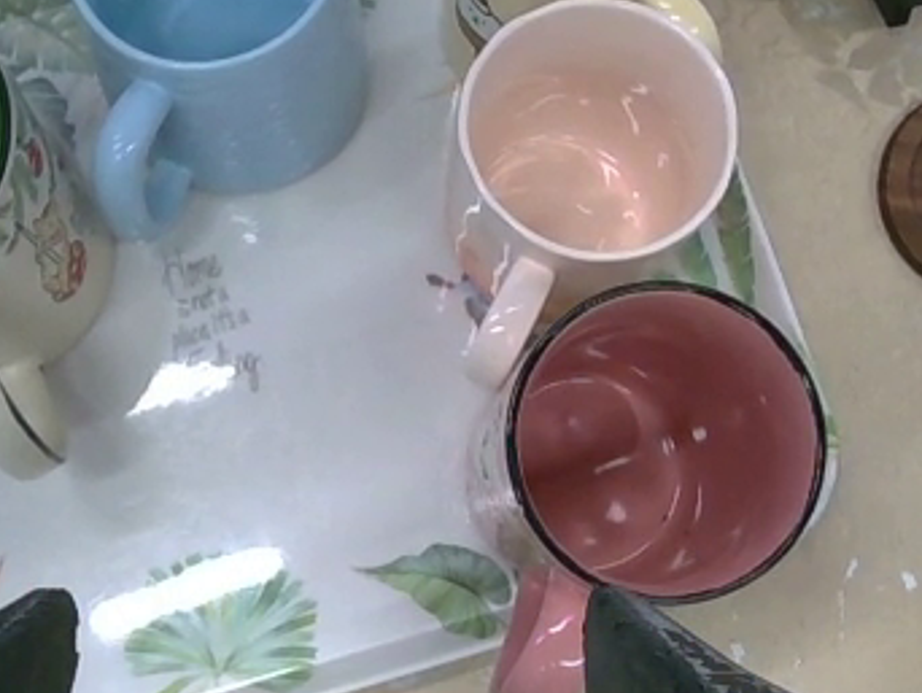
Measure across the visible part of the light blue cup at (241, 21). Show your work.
Actual size ≈ 8.9 cm
Opposite edges: (93, 41), (358, 7)
Size in pixels = √((358 - 93)² + (41 - 7)²) = 267 px
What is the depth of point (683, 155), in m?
0.352
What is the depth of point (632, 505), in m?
0.389
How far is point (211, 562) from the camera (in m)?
0.392
